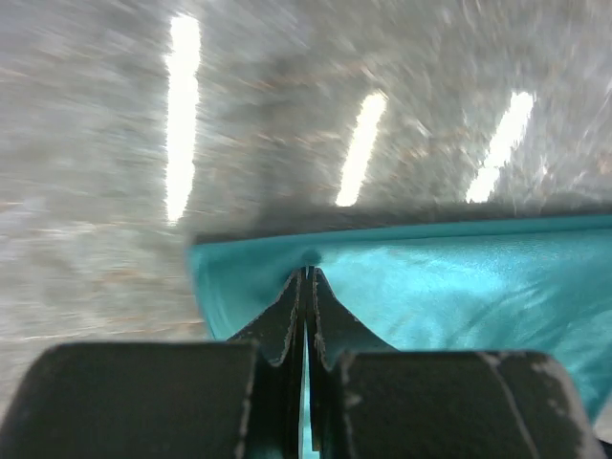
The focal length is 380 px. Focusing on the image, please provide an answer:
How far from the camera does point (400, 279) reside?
0.583 ft

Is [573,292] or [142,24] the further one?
[573,292]

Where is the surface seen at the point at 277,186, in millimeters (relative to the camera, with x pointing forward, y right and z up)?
(147, -13, 17)

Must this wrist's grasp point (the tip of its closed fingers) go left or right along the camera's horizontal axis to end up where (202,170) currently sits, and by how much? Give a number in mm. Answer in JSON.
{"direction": "left", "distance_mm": 39}

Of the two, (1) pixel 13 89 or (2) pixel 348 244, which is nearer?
(1) pixel 13 89

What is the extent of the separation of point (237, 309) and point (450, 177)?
0.112 metres

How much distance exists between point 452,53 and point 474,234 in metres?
0.079

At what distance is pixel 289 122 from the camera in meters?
0.134

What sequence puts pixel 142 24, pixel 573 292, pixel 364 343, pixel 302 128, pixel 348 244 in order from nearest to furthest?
1. pixel 364 343
2. pixel 142 24
3. pixel 302 128
4. pixel 348 244
5. pixel 573 292

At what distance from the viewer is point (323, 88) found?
0.423 feet

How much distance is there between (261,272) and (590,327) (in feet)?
0.612

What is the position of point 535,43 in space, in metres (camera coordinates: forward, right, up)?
(0.127, 0.077, 0.064)

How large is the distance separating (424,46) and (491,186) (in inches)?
2.59

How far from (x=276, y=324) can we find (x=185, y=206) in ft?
0.255

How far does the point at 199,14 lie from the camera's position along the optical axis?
0.114 metres

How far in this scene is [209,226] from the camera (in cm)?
15.4

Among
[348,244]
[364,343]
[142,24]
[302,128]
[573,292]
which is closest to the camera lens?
[364,343]

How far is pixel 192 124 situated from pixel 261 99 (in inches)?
1.02

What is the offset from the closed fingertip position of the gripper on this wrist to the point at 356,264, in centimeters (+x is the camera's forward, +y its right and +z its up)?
(2.1, 2.2, 0.4)

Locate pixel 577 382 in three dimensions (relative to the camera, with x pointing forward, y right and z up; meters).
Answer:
(0.235, 0.169, -0.096)

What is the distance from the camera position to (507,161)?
0.495 ft

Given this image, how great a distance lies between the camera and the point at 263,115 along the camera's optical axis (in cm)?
13.2

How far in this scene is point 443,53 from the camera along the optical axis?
12.6 cm

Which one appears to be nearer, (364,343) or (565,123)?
(364,343)

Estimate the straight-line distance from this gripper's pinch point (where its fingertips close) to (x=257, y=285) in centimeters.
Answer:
3.2

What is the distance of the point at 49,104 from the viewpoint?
123 mm

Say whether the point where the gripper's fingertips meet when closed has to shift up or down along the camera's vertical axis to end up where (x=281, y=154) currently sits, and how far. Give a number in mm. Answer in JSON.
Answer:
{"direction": "up", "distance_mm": 47}
